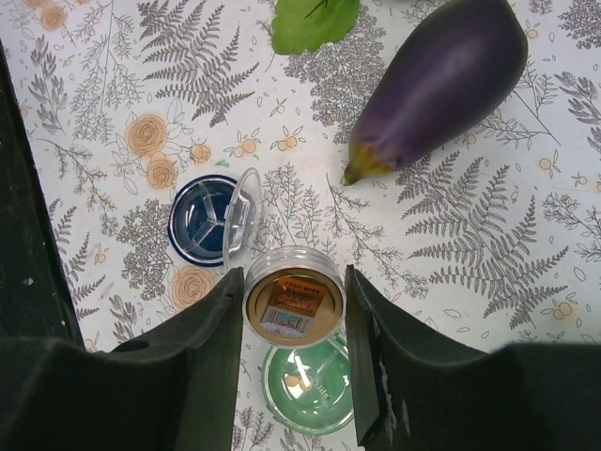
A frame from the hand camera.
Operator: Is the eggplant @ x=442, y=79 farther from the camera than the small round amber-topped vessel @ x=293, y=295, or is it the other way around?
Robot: Measured from the camera, the farther of the eggplant @ x=442, y=79 and the small round amber-topped vessel @ x=293, y=295 is the eggplant.
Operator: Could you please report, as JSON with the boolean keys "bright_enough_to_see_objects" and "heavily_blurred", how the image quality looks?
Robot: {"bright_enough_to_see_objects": true, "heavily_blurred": false}
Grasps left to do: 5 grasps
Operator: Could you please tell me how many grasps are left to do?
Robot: There are 5 grasps left to do.
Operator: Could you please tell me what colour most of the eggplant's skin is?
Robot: Most of the eggplant's skin is dark purple.
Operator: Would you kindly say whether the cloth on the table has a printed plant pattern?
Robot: Yes, the cloth is printed with leaves and flowers.
